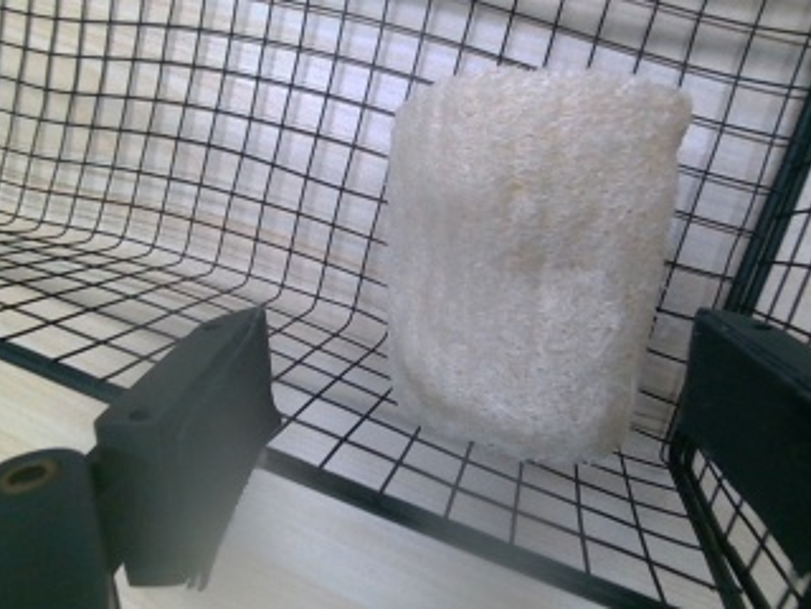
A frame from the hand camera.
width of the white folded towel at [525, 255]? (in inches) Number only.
2.4
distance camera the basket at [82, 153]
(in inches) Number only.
8.1
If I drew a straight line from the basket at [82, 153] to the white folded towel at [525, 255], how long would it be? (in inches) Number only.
7.3
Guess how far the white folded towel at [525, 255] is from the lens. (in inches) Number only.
4.2
